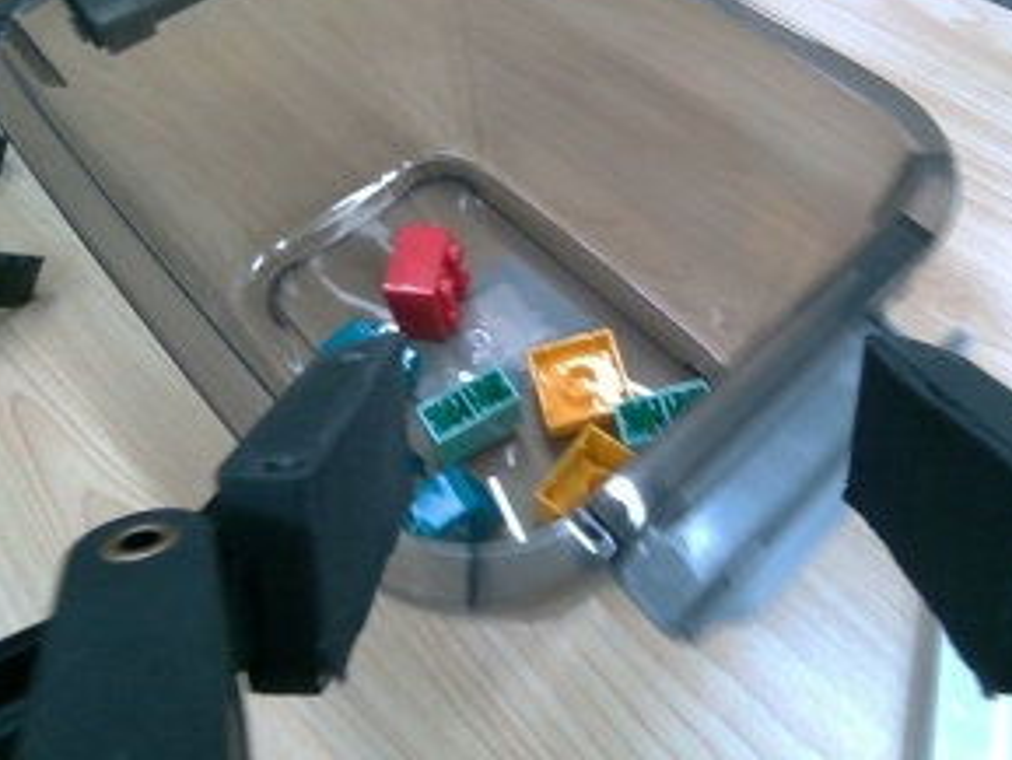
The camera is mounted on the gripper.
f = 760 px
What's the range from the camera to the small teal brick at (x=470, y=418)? ~26.1 centimetres
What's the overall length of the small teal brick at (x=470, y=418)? ~3.3 centimetres
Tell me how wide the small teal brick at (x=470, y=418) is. ~2.2 centimetres
